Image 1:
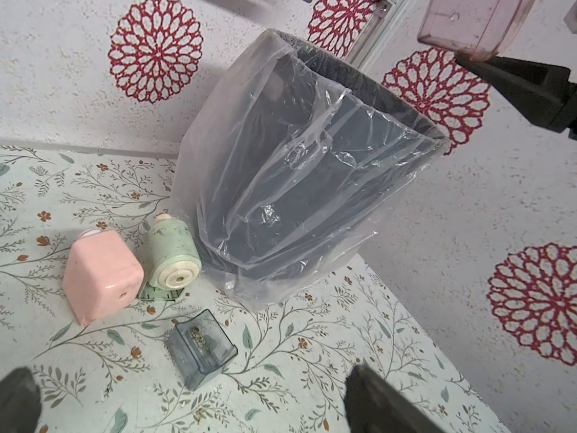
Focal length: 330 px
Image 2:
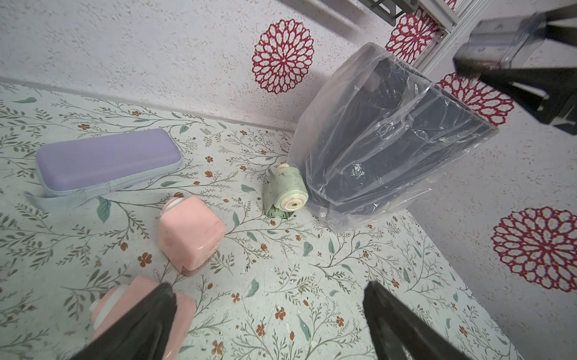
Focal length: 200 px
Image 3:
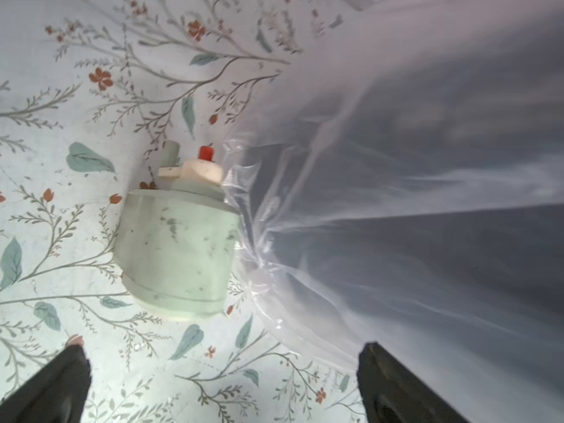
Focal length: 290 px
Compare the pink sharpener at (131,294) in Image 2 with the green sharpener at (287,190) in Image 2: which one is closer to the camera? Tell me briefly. Looks like the pink sharpener.
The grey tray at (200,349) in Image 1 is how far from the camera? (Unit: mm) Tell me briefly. The depth is 356 mm.
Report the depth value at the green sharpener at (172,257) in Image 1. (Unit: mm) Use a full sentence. The camera is 330 mm from the green sharpener at (172,257) in Image 1.
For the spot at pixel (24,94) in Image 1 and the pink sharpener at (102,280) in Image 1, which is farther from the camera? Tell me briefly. The spot at pixel (24,94) in Image 1 is more distant.
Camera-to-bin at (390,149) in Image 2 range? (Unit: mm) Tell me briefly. Around 305 mm.
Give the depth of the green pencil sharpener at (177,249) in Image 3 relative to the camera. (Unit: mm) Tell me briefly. Close to 139 mm.
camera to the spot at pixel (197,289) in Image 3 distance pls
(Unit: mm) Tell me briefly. Estimated at 138 mm.
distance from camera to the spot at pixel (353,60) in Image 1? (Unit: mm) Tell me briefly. 771 mm.
